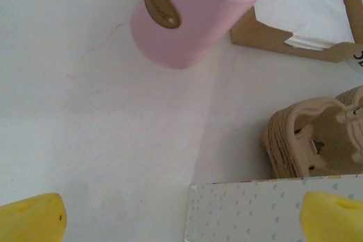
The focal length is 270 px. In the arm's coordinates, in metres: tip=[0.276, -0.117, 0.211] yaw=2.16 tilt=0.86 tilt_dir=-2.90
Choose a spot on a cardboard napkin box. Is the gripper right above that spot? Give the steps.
Cardboard napkin box: at (303, 16)
Where the gripper would land: (109, 205)
Offset right in the picture ≈ 0.241 m
Offset up in the picture ≈ 0.247 m
Picture right, in the arm's axes = (cos(yaw), sin(yaw)) = (cos(2.16), sin(2.16)) = (-0.556, 0.831)
Picture up, in the arm's axes = (-sin(yaw), cos(yaw)) = (-0.831, -0.556)
Move = offset right × picture right + offset up × picture up = 0.241 × (-0.556, 0.831) + 0.247 × (-0.831, -0.556) = (-0.339, 0.063) m
New position = tip + move = (0.276, -0.117) + (-0.339, 0.063) = (-0.063, -0.054) m
Length of the move = √((-0.339)² + 0.063²) = 0.345 m
Lined up (within 0.02 m)? 0.345 ≥ 0.02, so no
